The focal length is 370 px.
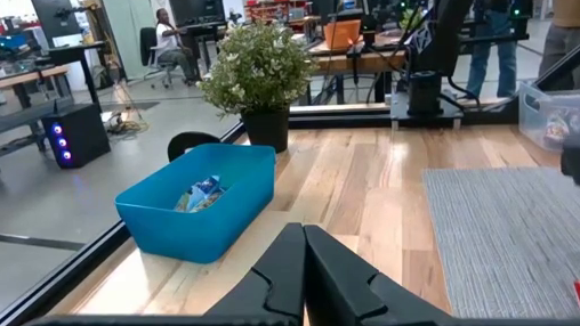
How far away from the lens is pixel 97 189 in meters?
2.772

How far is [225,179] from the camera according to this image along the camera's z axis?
547 mm

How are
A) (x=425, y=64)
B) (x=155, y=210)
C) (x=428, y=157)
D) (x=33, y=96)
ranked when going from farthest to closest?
(x=33, y=96) → (x=425, y=64) → (x=428, y=157) → (x=155, y=210)

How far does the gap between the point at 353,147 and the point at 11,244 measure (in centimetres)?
239.1

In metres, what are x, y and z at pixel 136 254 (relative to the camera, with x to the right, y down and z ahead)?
(-0.179, 0.107, 0.418)

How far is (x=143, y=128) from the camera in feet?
13.958

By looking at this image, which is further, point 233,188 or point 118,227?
point 118,227

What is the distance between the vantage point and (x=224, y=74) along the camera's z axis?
59.9 centimetres

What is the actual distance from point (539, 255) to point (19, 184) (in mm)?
3747

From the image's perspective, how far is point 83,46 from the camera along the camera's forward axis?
11.301 feet

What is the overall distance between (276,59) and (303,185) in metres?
0.203

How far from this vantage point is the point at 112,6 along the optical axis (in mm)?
4282

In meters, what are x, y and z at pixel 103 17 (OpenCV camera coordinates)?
(-2.155, -1.678, 4.226)

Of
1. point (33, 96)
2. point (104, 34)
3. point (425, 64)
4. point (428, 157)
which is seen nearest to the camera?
point (428, 157)

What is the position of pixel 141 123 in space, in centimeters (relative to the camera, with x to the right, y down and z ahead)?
(-177.0, -46.6, 433.2)

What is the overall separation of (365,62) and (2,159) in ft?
13.060

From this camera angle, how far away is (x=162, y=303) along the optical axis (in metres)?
0.337

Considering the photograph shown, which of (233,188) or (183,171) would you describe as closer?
(233,188)

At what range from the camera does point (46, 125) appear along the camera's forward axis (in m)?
3.123

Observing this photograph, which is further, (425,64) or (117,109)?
(117,109)

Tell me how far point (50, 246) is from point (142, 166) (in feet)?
3.851

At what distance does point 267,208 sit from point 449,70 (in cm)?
42.5

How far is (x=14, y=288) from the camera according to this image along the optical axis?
173.2 centimetres
